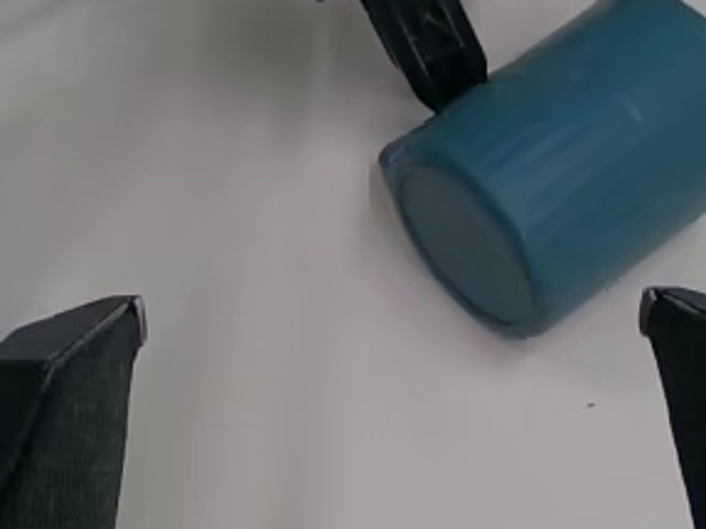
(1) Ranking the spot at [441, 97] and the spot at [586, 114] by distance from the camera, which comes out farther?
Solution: The spot at [441, 97]
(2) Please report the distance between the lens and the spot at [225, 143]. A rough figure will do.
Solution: Roughly 365 millimetres
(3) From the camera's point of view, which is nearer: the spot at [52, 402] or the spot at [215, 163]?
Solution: The spot at [52, 402]
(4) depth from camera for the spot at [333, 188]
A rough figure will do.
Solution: Roughly 351 millimetres
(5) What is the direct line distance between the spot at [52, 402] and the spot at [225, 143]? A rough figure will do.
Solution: Roughly 299 millimetres
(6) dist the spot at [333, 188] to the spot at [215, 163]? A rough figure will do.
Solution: Roughly 46 millimetres
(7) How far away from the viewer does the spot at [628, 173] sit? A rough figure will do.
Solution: Roughly 274 millimetres
